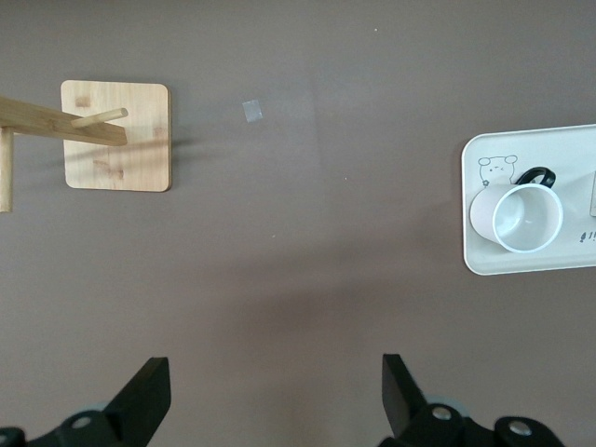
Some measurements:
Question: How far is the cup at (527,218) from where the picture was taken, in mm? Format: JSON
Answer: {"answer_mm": 559}

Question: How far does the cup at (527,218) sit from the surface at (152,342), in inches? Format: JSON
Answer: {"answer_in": 25.1}

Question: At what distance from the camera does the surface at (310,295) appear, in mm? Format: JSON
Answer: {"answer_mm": 587}

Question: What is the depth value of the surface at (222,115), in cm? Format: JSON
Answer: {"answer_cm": 54.7}

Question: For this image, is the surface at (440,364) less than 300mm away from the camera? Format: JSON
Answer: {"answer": false}

